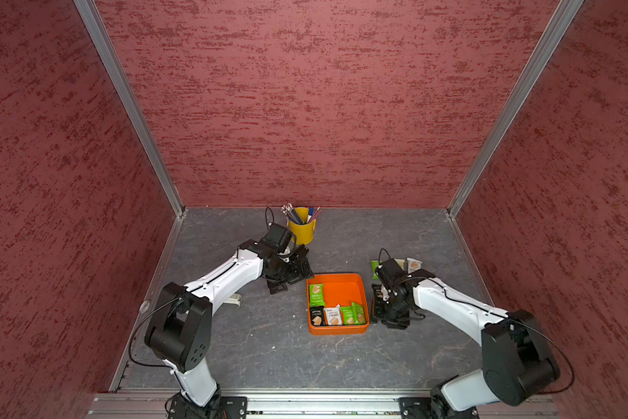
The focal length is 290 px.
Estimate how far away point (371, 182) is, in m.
1.171
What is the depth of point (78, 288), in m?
0.718
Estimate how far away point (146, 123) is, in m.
0.963
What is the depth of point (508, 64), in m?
0.832
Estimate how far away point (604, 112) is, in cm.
64.8
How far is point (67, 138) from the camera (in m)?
0.679
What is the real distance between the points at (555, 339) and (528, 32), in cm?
82.5
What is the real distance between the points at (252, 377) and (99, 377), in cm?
42.1
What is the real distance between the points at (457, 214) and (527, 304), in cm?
49.4
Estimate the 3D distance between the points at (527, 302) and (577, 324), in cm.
15.8
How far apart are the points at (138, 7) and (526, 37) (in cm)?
102.6
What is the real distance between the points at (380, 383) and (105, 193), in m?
0.945
